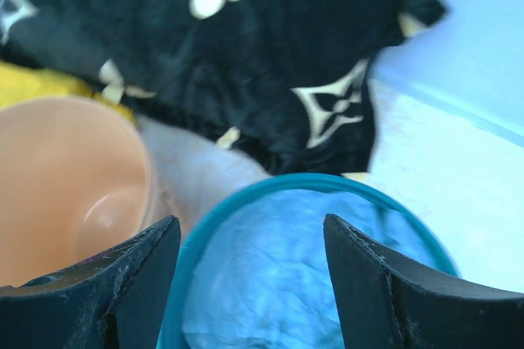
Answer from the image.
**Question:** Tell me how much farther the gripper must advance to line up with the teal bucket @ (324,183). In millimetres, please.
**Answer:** 97 mm

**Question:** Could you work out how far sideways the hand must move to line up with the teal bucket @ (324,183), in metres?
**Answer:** right by 0.062 m

